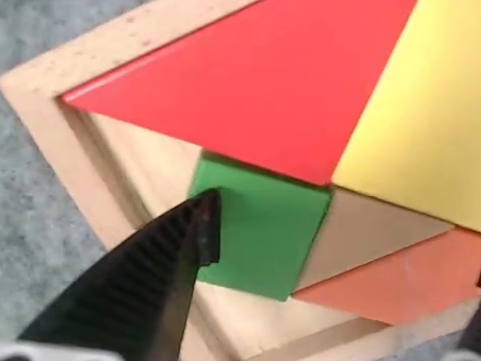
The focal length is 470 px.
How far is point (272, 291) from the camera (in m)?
0.136
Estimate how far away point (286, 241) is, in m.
0.129
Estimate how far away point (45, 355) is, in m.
0.072
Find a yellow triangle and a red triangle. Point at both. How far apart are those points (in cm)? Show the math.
Yellow triangle: at (438, 147), depth ≈ 12.0 cm
Red triangle: at (268, 87), depth ≈ 11.3 cm
Offset in the image plane ≈ 4.6 cm
Depth offset = 12.0 − 11.3 = 0.7 cm
Total distance = √(offset in the image plane² + depth offset²) = √(4.6² + 0.7²) = 4.7 cm
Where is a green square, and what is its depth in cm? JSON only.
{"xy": [272, 212], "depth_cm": 12.6}
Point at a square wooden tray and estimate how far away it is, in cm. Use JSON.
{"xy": [124, 173], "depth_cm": 12.6}
